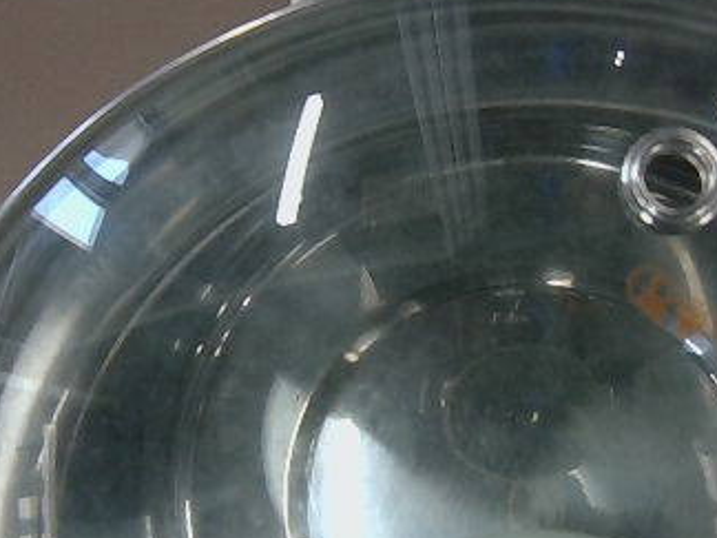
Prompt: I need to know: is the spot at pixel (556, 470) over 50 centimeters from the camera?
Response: No.

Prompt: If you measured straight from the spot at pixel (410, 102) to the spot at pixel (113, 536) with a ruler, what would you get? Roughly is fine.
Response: Roughly 12 centimeters.

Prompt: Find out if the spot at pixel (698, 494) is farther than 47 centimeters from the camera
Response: No.

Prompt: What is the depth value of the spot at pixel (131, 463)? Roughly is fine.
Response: Roughly 24 centimeters.

